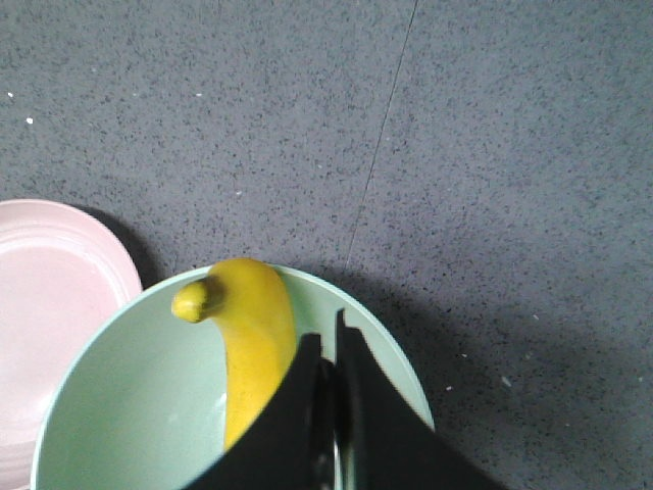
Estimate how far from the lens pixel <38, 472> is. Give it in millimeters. 242 mm
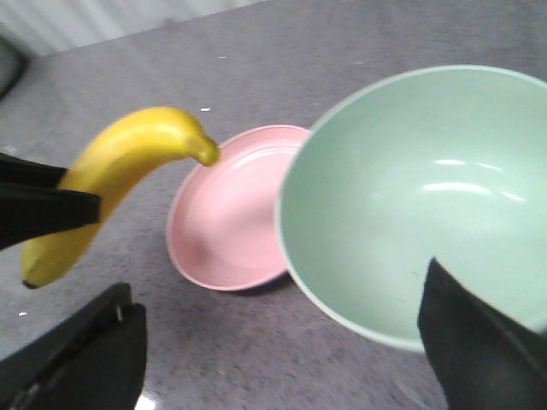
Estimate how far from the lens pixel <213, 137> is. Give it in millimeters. 564 mm
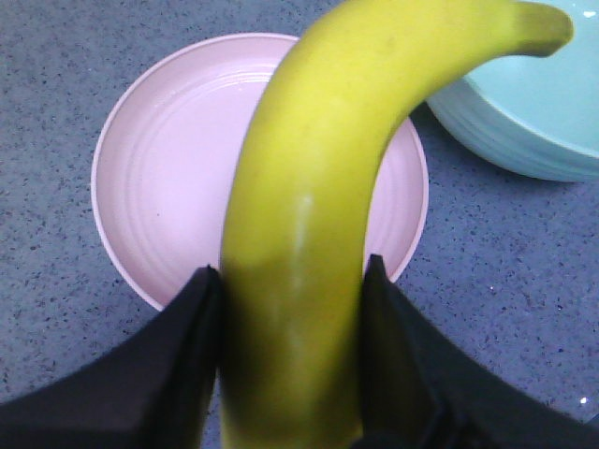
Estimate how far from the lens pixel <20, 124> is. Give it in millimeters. 299 mm
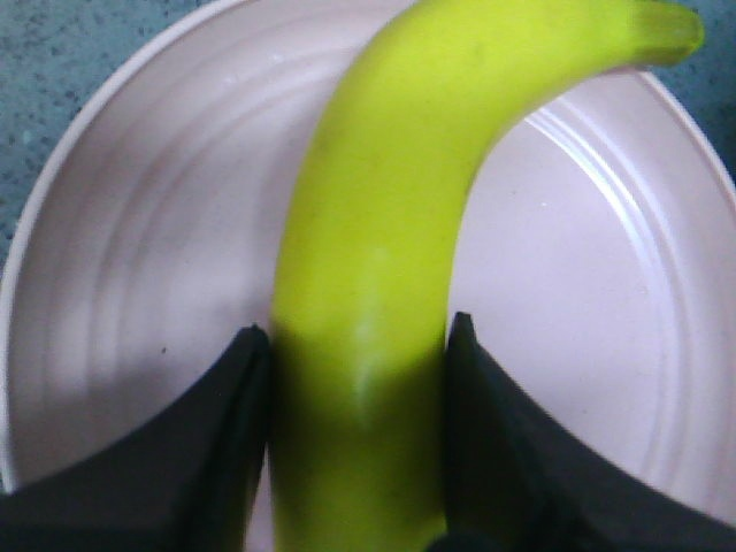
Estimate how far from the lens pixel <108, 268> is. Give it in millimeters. 133 mm
